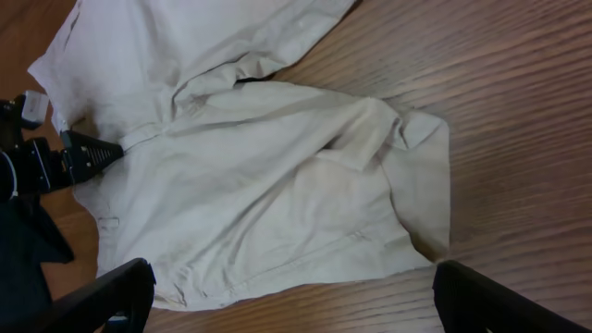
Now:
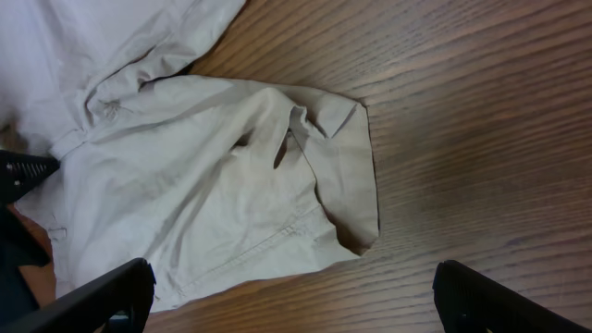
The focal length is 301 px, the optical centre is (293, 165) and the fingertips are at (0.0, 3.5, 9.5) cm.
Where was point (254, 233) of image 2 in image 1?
[320, 236]
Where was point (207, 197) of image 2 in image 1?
[276, 197]
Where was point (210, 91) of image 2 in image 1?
[299, 96]
